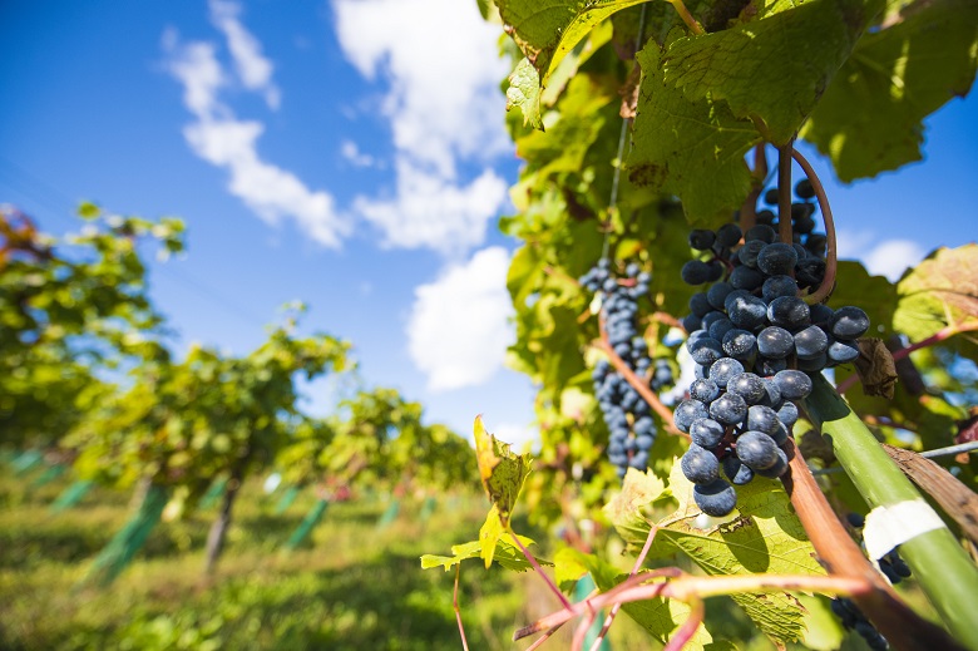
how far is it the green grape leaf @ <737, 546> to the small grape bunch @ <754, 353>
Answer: 8.6 cm.
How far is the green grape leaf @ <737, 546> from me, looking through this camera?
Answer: 22.0 cm.
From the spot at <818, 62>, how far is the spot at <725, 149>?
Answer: 6.2 cm.
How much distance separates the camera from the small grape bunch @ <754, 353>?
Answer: 20.7 cm.
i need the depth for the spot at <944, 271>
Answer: 30.4 cm.
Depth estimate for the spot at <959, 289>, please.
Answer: 29.6 cm.
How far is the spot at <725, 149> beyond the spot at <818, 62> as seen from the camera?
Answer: 6.0 cm.
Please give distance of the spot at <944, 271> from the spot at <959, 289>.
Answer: 1.4 cm.
